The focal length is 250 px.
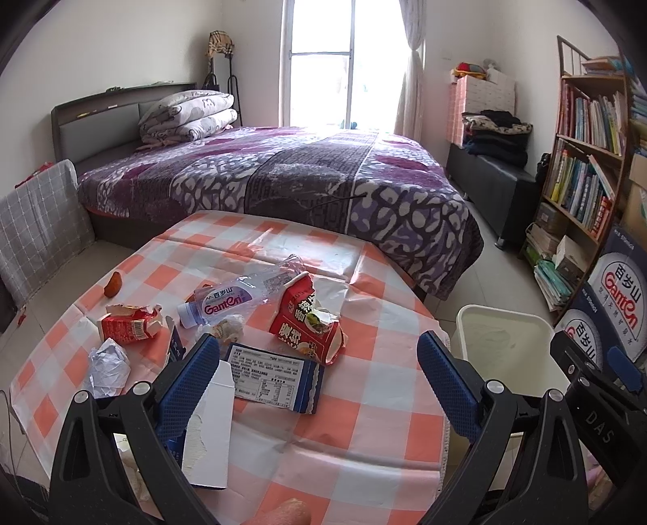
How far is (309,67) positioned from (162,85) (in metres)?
1.49

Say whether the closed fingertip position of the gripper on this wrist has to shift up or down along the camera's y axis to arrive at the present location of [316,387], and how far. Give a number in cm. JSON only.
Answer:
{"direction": "down", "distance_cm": 8.8}

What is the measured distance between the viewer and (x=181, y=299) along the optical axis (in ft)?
1.12

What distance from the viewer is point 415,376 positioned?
25.5cm

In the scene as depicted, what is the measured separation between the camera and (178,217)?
67.4 centimetres

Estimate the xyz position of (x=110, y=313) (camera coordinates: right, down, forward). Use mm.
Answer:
(-299, 66, 260)

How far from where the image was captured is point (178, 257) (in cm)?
42.0

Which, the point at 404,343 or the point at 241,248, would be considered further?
the point at 241,248

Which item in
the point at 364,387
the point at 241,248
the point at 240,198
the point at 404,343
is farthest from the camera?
the point at 240,198

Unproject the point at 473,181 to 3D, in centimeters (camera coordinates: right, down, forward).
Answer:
(104.9, -58.1, 138.2)

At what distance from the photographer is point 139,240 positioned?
847 mm

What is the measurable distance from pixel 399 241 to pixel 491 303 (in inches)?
20.61

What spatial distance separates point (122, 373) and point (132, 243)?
36.64 inches

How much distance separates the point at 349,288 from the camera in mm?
363

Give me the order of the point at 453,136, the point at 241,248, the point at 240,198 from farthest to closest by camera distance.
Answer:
the point at 453,136 > the point at 240,198 > the point at 241,248

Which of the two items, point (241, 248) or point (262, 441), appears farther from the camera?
point (241, 248)

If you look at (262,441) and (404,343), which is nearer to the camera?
(262,441)

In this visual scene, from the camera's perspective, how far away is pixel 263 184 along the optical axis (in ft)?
1.88

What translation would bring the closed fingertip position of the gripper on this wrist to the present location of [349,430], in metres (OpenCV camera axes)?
(0.031, 0.126, 0.076)

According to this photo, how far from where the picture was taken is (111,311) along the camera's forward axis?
0.26 m

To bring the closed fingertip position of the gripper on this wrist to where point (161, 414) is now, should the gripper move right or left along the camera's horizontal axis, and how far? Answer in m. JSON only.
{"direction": "left", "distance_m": 0.048}

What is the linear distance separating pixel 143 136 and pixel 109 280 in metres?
1.75

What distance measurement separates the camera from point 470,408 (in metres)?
0.06

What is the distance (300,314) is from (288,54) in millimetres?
2837

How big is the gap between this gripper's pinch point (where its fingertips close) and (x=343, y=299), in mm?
220

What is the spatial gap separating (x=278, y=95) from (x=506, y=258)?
100.53 inches

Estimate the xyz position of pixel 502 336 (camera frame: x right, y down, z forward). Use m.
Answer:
(0.339, 0.127, 0.355)
